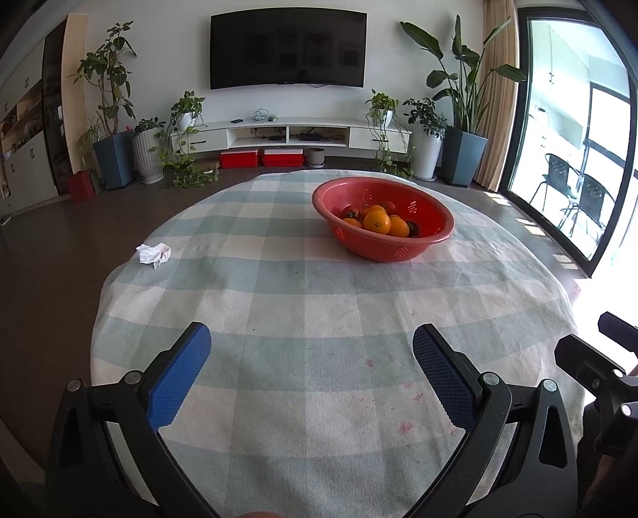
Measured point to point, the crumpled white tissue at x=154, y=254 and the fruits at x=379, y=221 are 286 millimetres apart.
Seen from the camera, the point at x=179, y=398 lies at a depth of 67 millimetres.
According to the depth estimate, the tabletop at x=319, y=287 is 263 millimetres from the camera.
